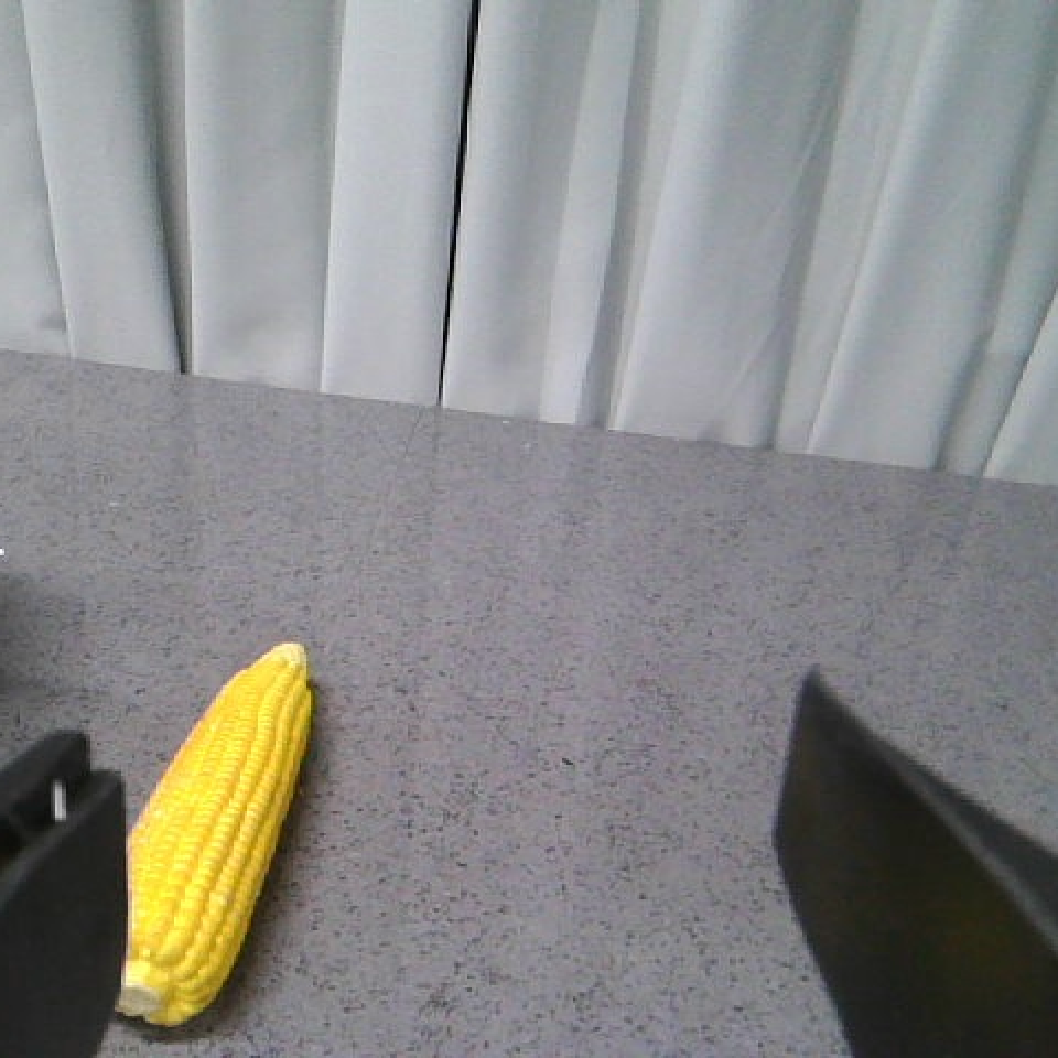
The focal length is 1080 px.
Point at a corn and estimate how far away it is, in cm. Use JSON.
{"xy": [223, 829], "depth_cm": 37.6}
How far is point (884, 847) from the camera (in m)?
0.092
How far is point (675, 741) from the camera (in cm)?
49.9
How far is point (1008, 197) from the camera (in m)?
0.667
